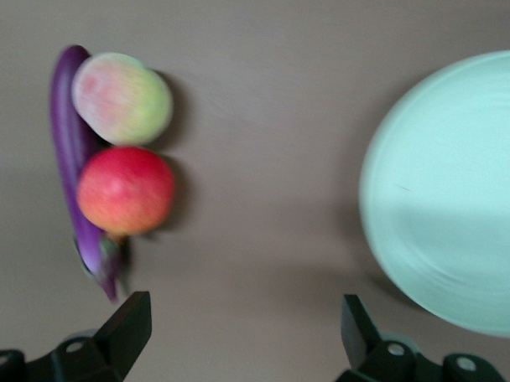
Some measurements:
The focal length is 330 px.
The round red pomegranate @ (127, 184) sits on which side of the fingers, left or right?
Left.
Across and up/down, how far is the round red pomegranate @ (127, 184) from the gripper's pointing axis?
Left 10.2 cm and up 4.6 cm.
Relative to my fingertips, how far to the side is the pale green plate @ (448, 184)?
Right 16.5 cm.
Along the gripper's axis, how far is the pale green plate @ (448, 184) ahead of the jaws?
11.9 cm.
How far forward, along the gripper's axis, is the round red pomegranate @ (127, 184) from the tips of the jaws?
10.1 cm.
